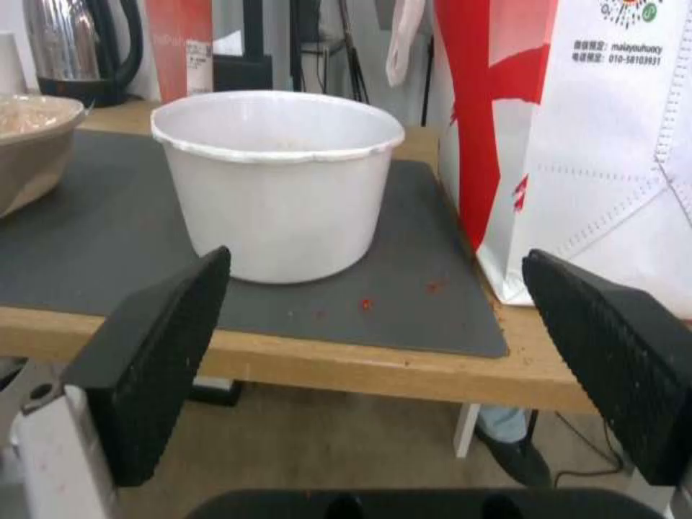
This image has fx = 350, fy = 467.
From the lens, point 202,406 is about 1229 mm away.
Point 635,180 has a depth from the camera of 263 mm.
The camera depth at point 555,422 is 1231 mm.
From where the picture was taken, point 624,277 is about 287 mm away.
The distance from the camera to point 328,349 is 252 mm.
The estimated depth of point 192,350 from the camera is 93 mm.
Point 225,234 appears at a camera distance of 282 mm.
